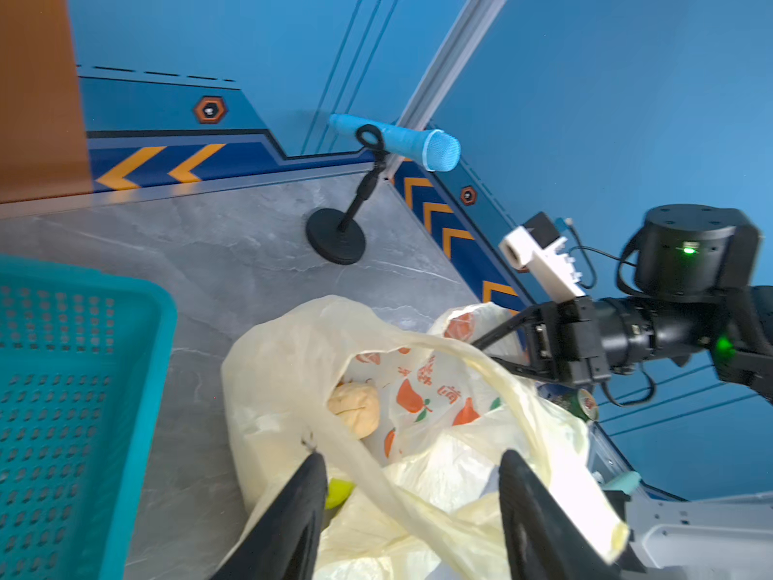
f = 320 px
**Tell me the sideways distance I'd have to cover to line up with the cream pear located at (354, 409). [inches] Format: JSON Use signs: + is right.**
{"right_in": -2.9}

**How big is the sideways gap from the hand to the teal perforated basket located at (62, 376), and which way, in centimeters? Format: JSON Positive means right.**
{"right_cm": -34.3}

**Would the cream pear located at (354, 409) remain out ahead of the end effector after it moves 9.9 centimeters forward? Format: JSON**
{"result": true}

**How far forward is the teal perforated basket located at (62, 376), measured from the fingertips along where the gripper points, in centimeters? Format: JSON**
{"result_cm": 18.1}

